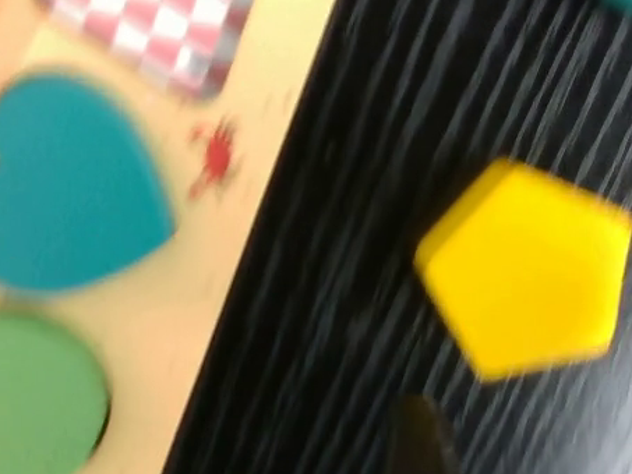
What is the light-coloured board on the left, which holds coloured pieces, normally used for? It is normally used as a puzzle in which pieces are fitted into matching spaces.
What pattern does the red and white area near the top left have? It has a checkered pattern.
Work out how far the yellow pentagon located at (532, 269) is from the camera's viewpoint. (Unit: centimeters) 14 cm
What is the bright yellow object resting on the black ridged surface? It is a pentagon-shaped piece.
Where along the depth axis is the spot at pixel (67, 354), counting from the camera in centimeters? 15 cm
